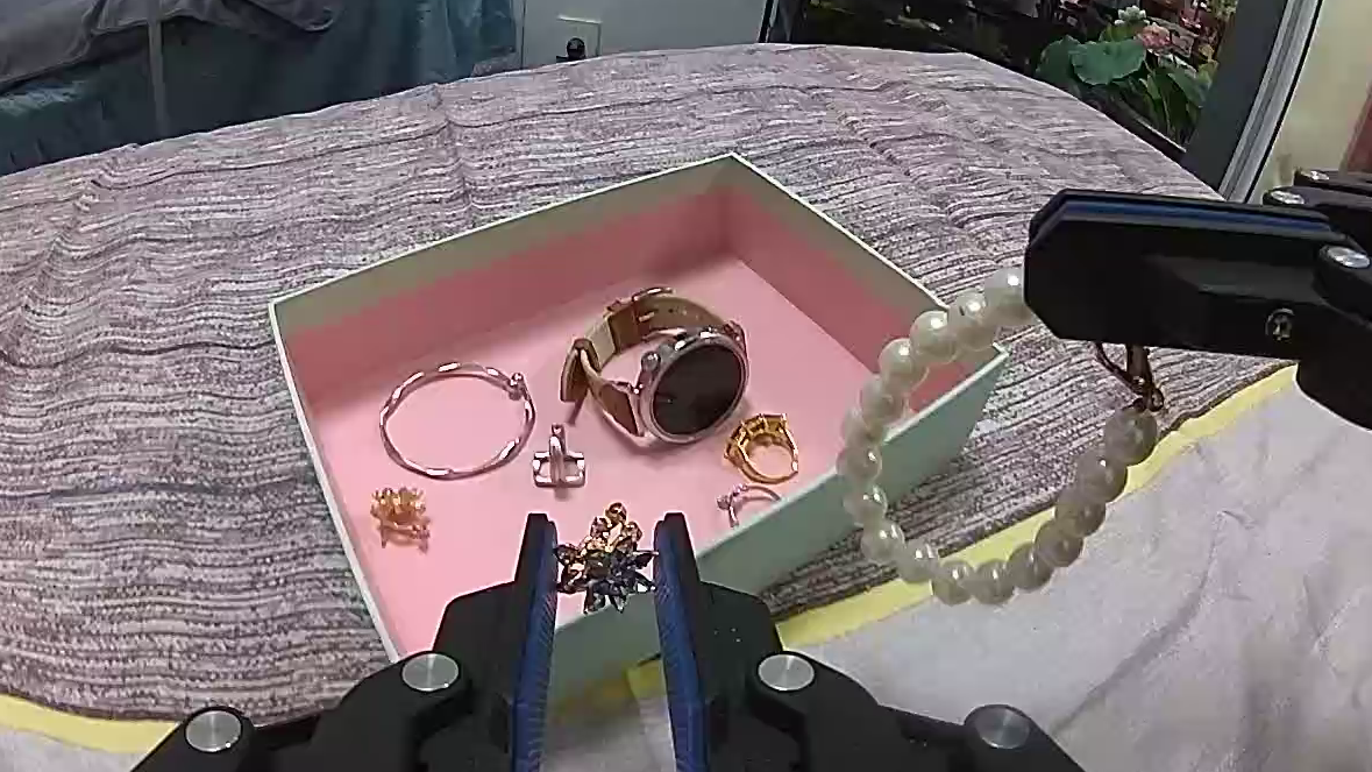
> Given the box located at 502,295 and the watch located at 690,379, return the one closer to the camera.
watch
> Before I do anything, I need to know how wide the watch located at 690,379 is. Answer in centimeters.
6.1
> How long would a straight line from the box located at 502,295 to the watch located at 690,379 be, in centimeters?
8.4
